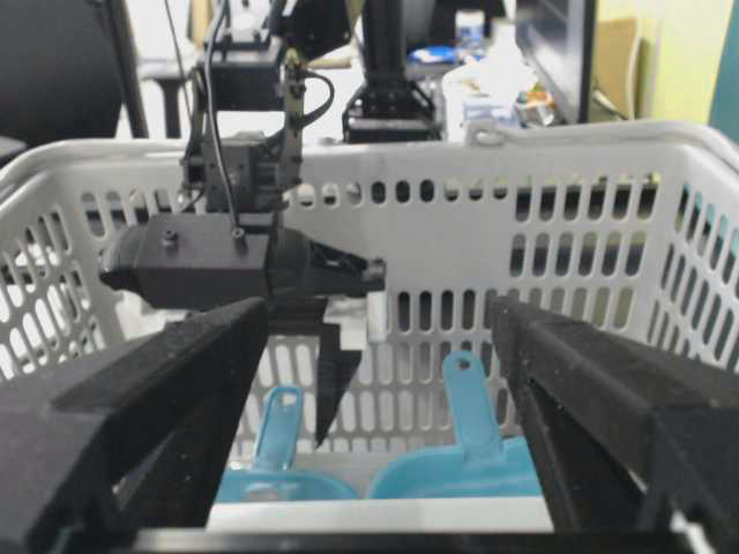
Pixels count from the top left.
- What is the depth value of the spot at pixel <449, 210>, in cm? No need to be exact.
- ~46 centimetres.
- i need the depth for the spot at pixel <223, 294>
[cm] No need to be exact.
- ~34 centimetres.
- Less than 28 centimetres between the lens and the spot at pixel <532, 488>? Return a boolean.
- False
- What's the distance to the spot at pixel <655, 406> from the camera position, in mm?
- ~91 millimetres.
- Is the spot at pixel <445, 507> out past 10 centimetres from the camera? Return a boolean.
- True
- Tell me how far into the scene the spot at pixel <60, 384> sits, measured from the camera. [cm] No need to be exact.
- ~10 centimetres.
